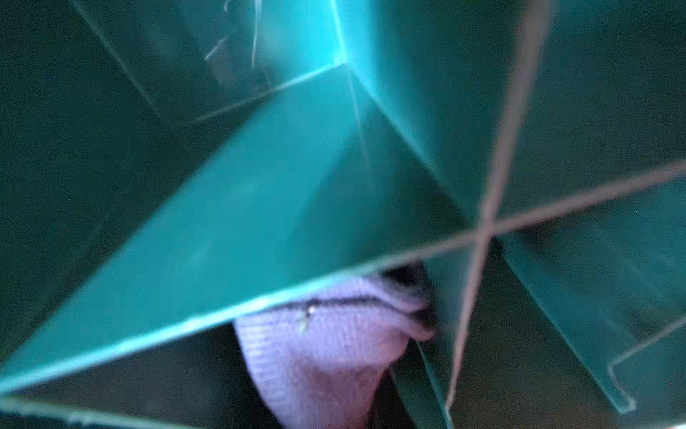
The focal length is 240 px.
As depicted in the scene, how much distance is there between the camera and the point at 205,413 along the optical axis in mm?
66

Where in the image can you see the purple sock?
(326, 345)

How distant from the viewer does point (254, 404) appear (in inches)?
2.73

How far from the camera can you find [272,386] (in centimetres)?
5.9

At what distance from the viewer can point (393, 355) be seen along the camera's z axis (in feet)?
0.20

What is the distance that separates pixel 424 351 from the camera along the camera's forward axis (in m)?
0.07

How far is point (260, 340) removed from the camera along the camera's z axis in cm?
5.4

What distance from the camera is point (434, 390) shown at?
0.214ft

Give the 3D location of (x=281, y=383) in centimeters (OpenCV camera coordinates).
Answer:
(-1.3, 4.0, 5.9)

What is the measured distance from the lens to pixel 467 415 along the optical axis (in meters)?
0.09
